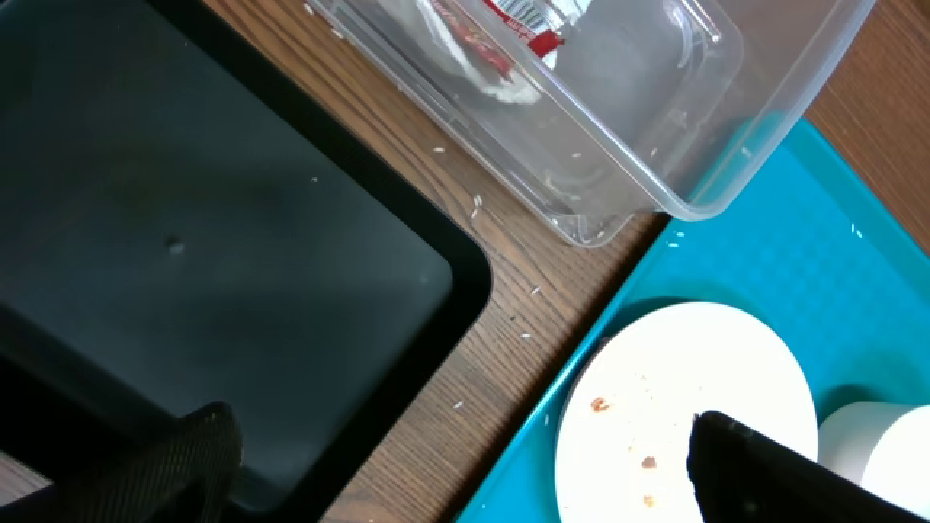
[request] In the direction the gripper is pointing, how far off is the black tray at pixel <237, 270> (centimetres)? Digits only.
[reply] 14.2
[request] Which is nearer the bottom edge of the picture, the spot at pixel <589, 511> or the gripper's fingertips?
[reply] the spot at pixel <589, 511>
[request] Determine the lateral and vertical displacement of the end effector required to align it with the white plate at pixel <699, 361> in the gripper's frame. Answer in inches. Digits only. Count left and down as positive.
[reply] [-5.9, +4.6]
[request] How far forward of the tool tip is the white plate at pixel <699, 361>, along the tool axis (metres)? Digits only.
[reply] 0.171
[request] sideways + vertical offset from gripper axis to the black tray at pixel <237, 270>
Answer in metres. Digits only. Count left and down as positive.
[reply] [+0.116, +0.037]
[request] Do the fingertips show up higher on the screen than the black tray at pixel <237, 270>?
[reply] no
